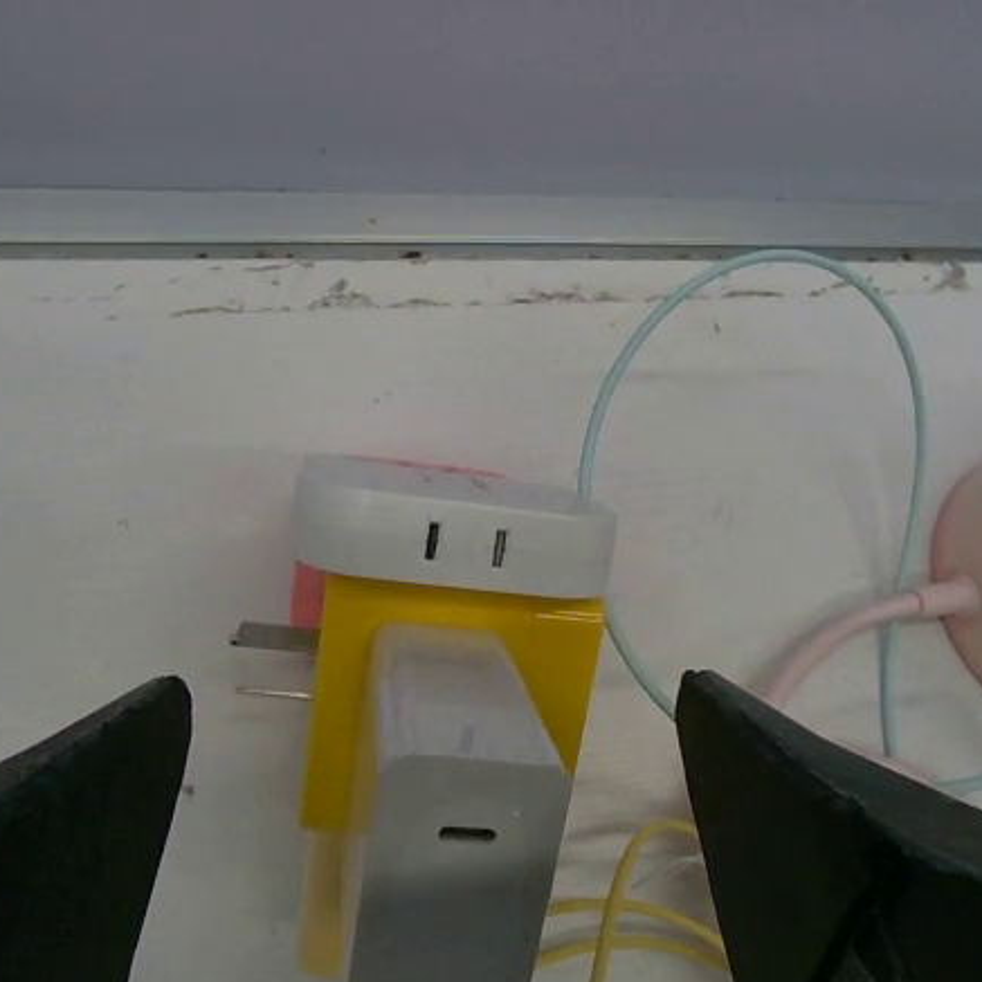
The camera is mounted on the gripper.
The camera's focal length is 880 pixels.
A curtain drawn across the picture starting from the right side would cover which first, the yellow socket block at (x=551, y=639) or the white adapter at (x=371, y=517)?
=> The yellow socket block
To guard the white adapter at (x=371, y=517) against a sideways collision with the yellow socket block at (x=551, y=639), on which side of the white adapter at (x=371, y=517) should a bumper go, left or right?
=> Right
